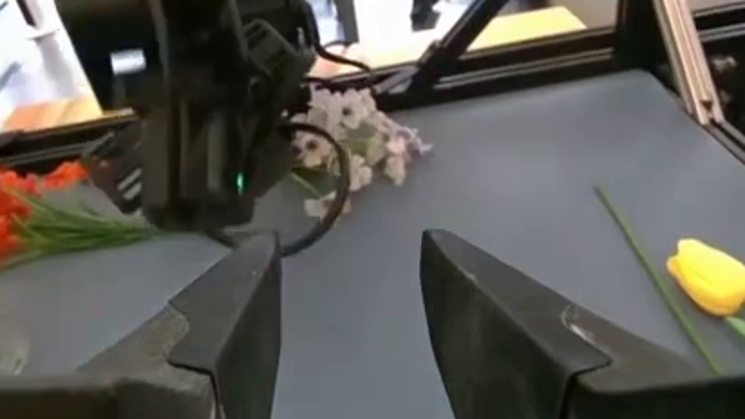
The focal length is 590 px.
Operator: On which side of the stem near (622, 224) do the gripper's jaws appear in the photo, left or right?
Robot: Left
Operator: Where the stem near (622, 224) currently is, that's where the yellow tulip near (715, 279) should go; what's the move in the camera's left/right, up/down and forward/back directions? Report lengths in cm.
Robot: Left: 0.9 cm, then up: 2.3 cm, then forward: 8.2 cm
